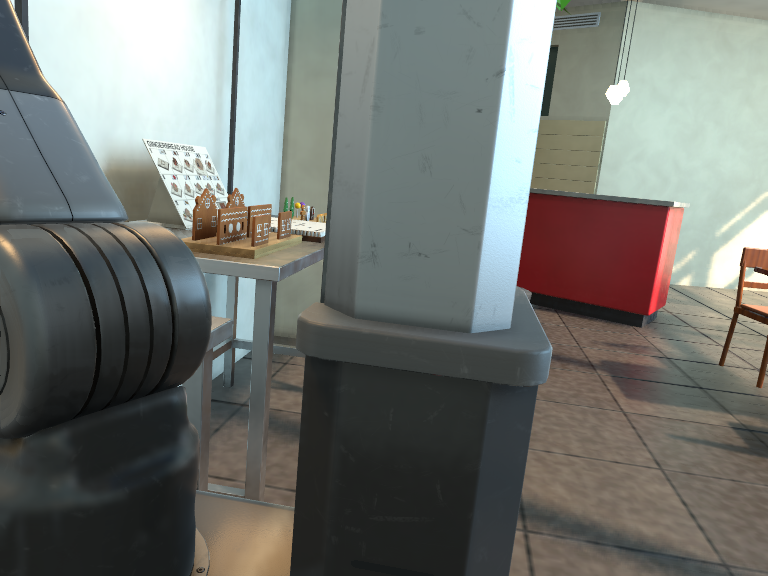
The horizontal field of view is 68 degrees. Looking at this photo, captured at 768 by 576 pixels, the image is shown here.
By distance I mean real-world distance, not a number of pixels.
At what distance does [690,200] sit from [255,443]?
7586mm

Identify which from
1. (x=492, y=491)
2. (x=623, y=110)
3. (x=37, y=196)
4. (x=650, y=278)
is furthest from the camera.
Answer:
(x=623, y=110)

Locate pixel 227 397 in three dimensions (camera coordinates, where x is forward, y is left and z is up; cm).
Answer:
(261.2, 71.9, -50.3)

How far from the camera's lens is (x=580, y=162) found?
24.119ft

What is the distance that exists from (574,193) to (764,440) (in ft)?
9.069

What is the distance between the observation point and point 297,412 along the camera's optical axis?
252.4 cm

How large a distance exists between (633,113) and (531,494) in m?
6.425

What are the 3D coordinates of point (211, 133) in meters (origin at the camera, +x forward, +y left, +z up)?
(2.472, 0.750, 0.672)

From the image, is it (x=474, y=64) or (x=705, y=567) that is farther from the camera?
(x=705, y=567)

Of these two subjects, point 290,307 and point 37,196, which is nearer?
point 37,196

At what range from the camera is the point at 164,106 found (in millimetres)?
2079

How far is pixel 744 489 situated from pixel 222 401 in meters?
2.181

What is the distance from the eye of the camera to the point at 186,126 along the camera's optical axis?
2253 mm

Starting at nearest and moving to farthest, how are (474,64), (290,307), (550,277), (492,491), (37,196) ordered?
(474,64), (492,491), (37,196), (290,307), (550,277)

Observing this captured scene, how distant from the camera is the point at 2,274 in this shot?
0.280 m

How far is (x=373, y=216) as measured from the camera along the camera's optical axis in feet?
0.809

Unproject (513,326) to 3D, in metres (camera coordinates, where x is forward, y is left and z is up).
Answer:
(0.269, -0.061, -0.018)

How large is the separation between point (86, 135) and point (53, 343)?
5.401 feet

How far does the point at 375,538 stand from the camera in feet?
0.848

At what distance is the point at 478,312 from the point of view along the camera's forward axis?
0.250 m

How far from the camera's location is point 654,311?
16.141ft

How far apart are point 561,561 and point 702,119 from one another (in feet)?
23.670

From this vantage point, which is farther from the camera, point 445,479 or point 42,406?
point 42,406
